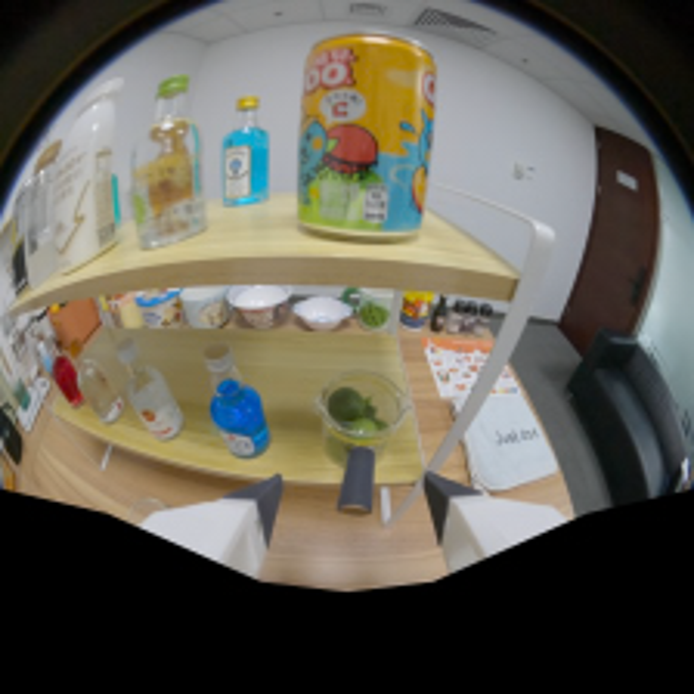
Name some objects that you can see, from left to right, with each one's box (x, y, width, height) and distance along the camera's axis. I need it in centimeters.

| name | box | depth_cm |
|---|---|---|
| wooden two-tier shelf | [12, 195, 505, 291] | 9.2 |
| clear glass bottle | [118, 338, 65, 102] | 16.7 |
| clear glass bottle | [204, 344, 66, 115] | 16.7 |
| clear glass bottle | [223, 96, 47, 112] | 14.0 |
| white bowl | [226, 285, 65, 43] | 57.2 |
| white bowl | [294, 297, 59, 35] | 64.0 |
| glass pot with handle | [316, 372, 96, 142] | 17.3 |
| green lime | [328, 387, 38, 34] | 17.6 |
| green lime | [350, 418, 28, 19] | 16.6 |
| clear glass bottle | [446, 301, 19, 34] | 61.7 |
| clear glass bottle | [462, 301, 15, 34] | 60.8 |
| clear glass bottle | [477, 304, 16, 34] | 60.7 |

